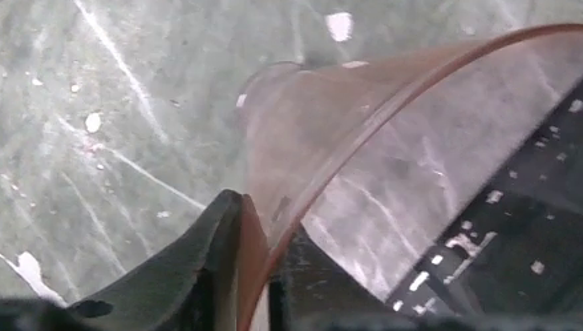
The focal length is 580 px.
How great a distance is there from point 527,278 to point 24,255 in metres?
0.210

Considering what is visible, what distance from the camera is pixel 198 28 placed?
0.682 ft

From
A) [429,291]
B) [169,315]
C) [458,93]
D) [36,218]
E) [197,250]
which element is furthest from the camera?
[36,218]

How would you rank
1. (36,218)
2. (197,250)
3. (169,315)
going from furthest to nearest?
(36,218) > (197,250) > (169,315)

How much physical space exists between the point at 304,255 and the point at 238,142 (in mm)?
124

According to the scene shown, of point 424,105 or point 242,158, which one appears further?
point 242,158

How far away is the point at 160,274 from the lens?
0.295 feet

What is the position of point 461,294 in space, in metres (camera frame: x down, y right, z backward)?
(0.047, 0.062, -0.214)

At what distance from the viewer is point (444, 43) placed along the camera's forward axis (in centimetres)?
19.1

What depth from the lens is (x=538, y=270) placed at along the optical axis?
205mm

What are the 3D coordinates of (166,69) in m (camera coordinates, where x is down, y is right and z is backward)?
(-0.036, -0.048, -0.216)

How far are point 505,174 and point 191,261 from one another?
0.138 meters

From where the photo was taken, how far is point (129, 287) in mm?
84

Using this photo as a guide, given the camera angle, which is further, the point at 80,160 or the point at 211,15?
the point at 80,160

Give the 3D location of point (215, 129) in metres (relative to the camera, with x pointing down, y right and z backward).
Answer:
(-0.014, -0.029, -0.218)

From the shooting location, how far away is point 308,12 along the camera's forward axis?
0.648 ft

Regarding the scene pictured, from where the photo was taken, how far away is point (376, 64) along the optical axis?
0.195m

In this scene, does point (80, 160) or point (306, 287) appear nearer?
point (306, 287)

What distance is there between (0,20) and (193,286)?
0.627 ft

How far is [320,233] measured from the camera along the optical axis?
0.724 ft

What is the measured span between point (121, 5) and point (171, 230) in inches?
3.59

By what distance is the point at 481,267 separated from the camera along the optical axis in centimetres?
21.0

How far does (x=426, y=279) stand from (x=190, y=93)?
0.113m
